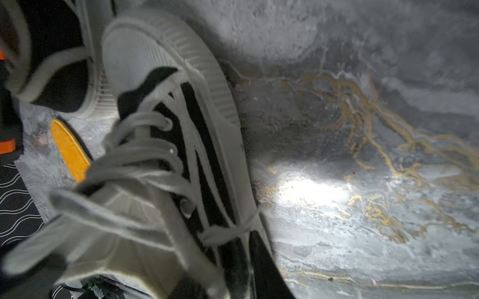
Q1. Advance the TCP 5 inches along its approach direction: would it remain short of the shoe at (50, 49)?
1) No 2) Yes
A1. 1) No

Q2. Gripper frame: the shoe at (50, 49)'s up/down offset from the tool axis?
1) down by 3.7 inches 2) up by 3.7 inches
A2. 2) up by 3.7 inches

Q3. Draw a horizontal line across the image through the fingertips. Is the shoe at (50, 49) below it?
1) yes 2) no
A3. 2) no

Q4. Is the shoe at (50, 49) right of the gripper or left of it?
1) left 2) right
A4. 1) left

